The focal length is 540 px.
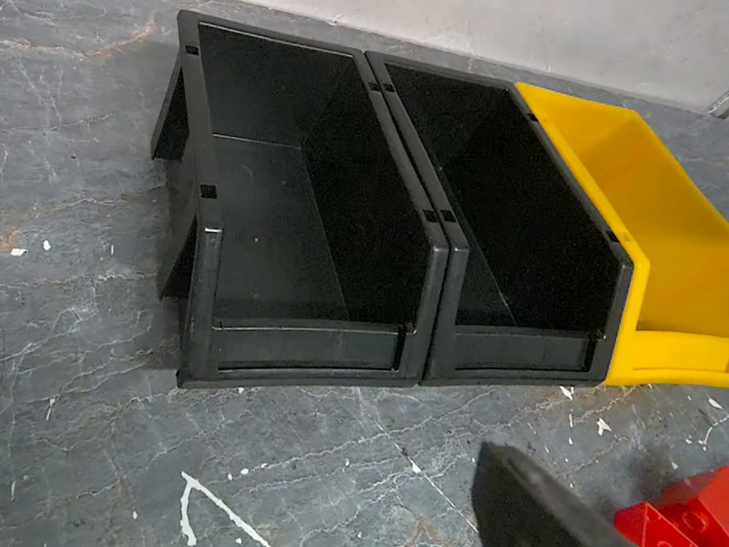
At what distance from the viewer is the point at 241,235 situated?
12.19 inches

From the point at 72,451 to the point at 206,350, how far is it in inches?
2.65

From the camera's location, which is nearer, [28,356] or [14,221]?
[28,356]

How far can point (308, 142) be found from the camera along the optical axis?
361 mm

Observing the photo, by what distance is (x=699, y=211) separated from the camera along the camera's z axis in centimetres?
42.8

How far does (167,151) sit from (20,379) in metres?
0.147

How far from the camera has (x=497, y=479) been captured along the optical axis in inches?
3.90

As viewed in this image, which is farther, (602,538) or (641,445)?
(641,445)

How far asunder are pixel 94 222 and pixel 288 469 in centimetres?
15.1

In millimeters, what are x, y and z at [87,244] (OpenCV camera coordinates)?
(-143, -12, 259)

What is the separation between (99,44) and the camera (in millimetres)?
335

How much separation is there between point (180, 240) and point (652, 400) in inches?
12.76

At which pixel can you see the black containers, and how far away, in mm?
(299, 226), 337 mm

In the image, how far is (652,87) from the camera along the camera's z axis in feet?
2.577

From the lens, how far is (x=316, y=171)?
0.352 meters

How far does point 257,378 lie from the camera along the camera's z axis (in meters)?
0.242

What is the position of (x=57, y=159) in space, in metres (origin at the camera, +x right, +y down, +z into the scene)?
(-0.173, -0.058, 0.273)

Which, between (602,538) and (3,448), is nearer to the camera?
(602,538)
